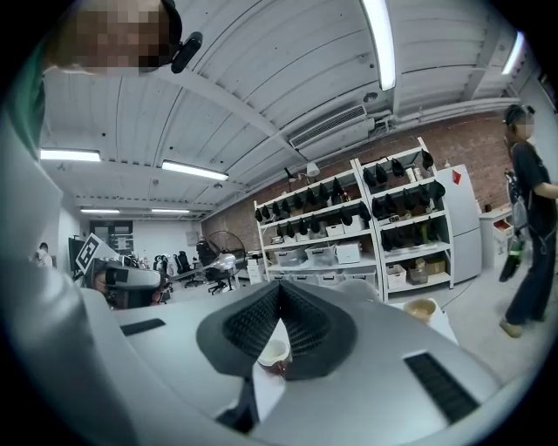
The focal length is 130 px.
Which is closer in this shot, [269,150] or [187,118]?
[187,118]

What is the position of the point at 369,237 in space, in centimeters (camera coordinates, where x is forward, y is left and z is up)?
(203.2, -153.5, -29.0)

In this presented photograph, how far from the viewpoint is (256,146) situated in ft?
7.803

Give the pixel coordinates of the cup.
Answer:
(272,353)

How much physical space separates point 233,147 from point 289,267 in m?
2.530

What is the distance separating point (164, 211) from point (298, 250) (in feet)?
16.054

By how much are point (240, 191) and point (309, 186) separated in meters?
2.678

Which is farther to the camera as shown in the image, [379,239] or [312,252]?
[312,252]

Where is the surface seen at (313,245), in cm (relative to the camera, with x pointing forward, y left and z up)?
(247.3, -62.9, -47.3)

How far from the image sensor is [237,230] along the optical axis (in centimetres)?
450.8

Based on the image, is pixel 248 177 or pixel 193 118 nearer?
pixel 193 118

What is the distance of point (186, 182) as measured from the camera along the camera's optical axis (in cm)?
300.4

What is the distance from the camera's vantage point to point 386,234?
1399mm

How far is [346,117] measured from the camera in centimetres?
155.9

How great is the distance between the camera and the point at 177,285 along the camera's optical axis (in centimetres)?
385.6

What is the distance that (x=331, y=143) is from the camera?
6.887ft

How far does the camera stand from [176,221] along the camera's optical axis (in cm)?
472.3

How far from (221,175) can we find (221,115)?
3.874 feet
